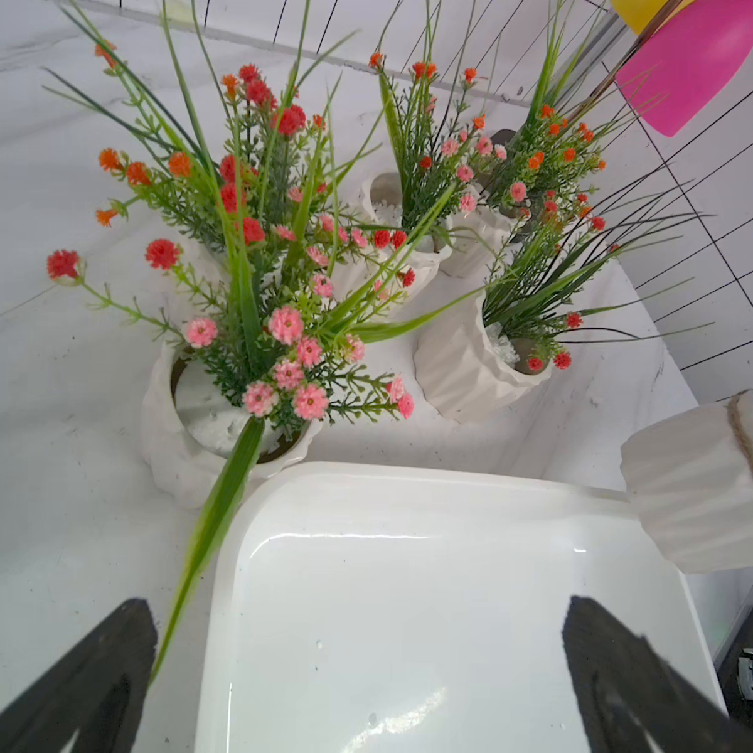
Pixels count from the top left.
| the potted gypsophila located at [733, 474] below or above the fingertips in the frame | above |
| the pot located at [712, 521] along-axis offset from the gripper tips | 12.0cm |
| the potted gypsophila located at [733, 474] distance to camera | 23.4cm |
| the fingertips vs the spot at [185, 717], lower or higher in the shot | higher |
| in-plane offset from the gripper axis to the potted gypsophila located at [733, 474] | 21.3cm to the right, 6.3cm down |
